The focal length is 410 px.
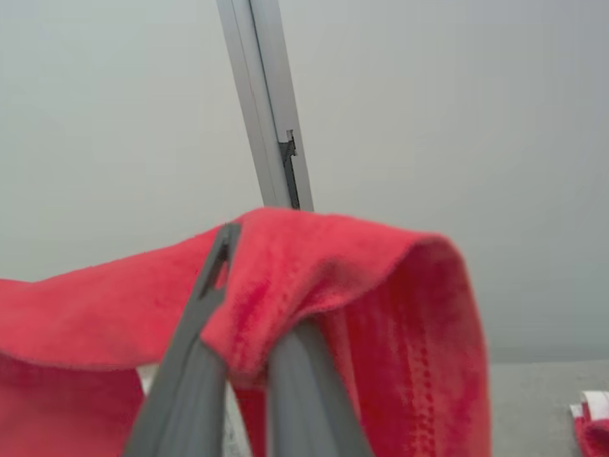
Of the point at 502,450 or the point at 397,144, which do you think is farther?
the point at 397,144

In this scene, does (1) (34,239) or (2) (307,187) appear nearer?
(2) (307,187)

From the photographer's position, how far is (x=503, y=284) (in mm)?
576

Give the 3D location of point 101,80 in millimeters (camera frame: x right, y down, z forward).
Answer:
(-267, -196, 500)

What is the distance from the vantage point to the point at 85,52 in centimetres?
48.7

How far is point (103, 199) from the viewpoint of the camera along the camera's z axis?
575mm

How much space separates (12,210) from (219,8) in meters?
0.462

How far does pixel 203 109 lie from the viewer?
1.666 ft

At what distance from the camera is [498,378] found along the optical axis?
323 mm

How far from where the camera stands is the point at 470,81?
469mm

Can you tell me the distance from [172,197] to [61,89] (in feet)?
0.690

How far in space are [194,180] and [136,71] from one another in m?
0.160

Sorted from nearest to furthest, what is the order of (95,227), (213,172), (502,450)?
(502,450), (213,172), (95,227)

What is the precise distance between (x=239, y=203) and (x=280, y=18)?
23.8cm

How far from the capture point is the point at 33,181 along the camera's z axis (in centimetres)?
57.4

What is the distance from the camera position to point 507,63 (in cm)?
45.8

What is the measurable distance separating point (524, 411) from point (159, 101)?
0.491 m

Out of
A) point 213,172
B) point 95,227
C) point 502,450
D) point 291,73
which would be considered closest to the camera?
point 502,450

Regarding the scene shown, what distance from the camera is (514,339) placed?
61.3 centimetres

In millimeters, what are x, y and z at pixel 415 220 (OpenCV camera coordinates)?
(140, -12, 548)

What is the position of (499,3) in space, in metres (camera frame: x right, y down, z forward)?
(0.200, -0.232, 0.433)

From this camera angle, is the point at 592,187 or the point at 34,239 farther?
the point at 34,239

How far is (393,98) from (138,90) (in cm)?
32.0
